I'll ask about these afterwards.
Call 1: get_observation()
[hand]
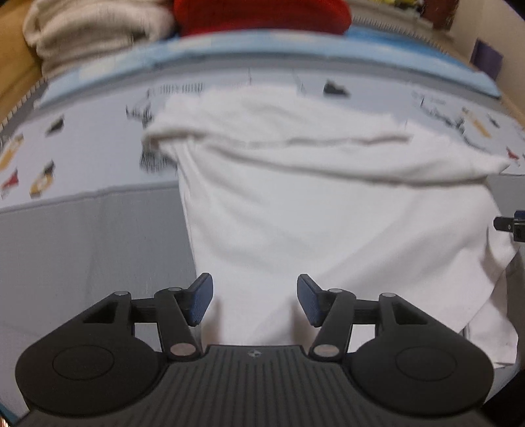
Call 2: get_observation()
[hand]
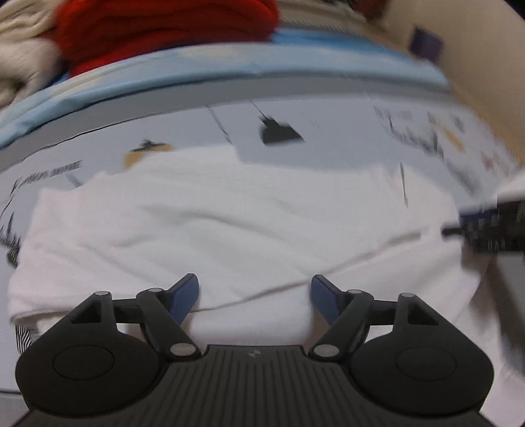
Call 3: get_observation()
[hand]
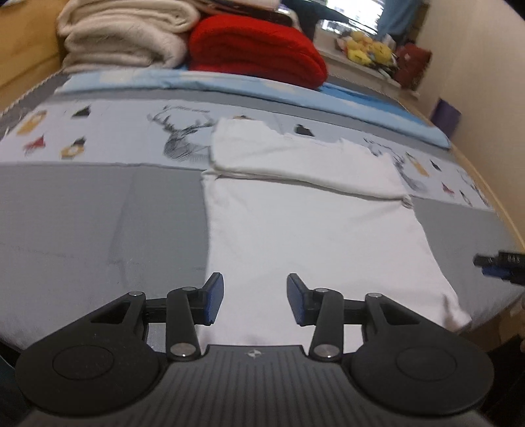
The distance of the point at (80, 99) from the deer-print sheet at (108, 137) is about 30.5 cm.
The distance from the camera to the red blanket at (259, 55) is 77.3 cm.
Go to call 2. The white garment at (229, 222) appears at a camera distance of 19.8 cm.
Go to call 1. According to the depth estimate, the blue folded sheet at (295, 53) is 51.4 cm from the camera.
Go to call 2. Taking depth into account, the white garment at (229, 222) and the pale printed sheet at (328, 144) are 19.2 cm apart.
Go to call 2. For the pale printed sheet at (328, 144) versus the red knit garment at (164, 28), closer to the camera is the pale printed sheet.
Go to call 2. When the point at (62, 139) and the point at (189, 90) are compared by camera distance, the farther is the point at (189, 90).
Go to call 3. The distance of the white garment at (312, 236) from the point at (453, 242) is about 42.5 cm.
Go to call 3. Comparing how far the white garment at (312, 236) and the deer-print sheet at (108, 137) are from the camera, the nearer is the white garment.
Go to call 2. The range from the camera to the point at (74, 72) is 37.3 cm.
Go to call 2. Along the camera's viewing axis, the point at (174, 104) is 32.6 cm out.
